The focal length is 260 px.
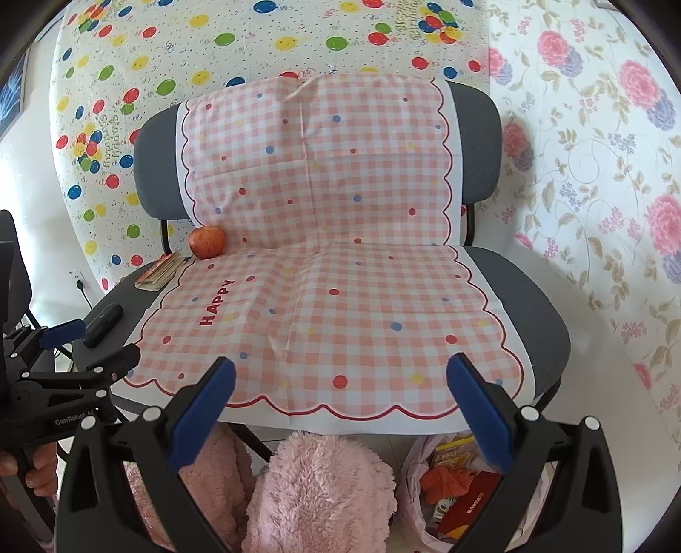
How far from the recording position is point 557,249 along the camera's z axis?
47.7cm

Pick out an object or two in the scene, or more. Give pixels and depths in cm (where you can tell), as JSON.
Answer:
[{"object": "pink checked cloth", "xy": [332, 298], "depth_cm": 36.3}, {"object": "small booklet", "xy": [160, 272], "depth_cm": 41.9}, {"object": "black case", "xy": [103, 319]}, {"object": "pink-lined trash bin", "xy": [464, 481], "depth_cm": 35.4}, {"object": "red apple", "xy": [207, 241], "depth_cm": 48.2}, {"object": "grey chair", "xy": [536, 306], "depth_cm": 32.4}]

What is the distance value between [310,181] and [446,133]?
11.20 inches

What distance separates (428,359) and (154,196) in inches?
24.93

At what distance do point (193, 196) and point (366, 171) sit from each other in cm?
36.3

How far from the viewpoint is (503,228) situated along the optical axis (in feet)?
2.221

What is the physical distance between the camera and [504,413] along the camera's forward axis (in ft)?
0.214

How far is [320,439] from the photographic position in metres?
0.247

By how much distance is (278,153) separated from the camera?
421 millimetres

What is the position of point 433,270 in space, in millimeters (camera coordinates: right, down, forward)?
(160, -29, 430)

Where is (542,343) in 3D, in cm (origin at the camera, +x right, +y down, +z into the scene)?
(27.6, 7.7, 27.1)

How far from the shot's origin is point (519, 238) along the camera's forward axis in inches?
24.27

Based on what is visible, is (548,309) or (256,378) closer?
(256,378)

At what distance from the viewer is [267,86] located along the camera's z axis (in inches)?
14.75

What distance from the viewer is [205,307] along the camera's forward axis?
0.361m

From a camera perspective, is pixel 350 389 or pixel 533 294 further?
pixel 533 294

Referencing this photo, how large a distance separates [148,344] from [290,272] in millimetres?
268
